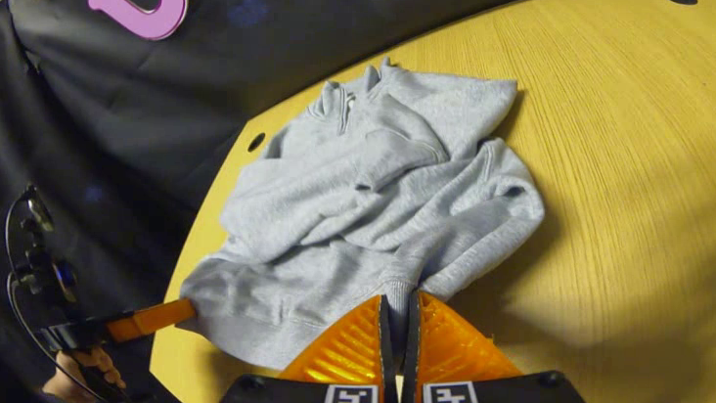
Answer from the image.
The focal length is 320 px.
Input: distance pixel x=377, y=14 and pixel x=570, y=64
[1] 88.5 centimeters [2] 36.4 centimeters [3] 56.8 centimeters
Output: 2
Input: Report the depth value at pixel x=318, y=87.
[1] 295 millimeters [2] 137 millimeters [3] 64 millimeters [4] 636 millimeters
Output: 4
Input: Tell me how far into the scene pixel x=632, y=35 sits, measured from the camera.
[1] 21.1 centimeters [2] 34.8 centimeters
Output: 1
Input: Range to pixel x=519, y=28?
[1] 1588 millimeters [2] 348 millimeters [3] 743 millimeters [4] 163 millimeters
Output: 2
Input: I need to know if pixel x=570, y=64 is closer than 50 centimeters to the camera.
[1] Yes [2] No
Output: 1
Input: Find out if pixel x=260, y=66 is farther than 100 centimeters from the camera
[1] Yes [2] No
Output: 2
